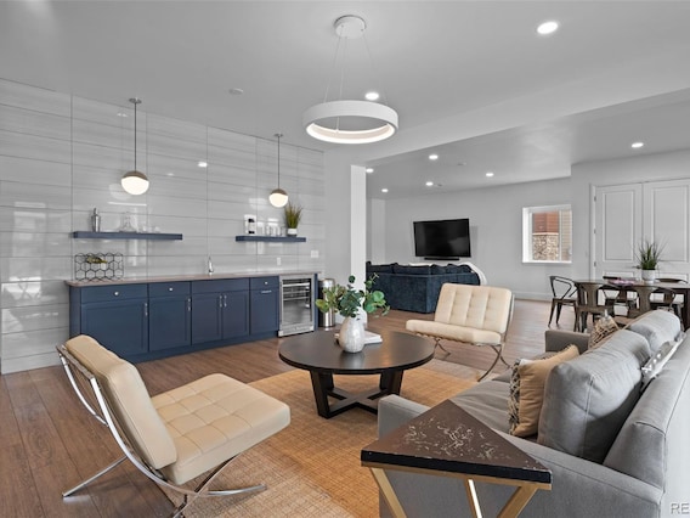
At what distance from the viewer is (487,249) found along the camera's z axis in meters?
10.5

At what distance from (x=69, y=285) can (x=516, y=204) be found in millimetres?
9115

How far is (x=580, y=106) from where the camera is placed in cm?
384

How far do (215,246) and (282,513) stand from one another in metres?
4.20

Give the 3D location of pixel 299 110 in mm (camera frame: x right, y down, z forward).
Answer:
(-526, -1731, 4796)

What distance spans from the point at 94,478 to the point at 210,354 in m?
2.64

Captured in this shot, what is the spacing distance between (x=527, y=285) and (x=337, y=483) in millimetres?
8869

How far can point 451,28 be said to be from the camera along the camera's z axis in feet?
9.89

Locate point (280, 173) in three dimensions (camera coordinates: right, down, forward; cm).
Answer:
(-98, -129, 624)

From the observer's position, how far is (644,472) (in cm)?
103

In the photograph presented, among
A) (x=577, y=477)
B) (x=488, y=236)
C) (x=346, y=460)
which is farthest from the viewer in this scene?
(x=488, y=236)

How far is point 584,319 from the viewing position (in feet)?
18.0

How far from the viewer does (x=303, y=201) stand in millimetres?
6528

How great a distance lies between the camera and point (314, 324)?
612cm

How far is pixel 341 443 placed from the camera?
101 inches

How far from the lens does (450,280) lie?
8.07 m

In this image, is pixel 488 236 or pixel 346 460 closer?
pixel 346 460

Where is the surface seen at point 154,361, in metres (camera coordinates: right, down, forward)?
(-2.05, 1.11, 4.52)

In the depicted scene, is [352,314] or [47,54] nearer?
[352,314]

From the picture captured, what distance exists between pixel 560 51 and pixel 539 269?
23.6 feet

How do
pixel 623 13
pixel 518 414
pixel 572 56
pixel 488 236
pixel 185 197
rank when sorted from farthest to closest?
pixel 488 236, pixel 185 197, pixel 572 56, pixel 623 13, pixel 518 414

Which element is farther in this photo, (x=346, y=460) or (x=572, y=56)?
(x=572, y=56)

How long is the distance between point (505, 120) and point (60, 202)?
480 cm
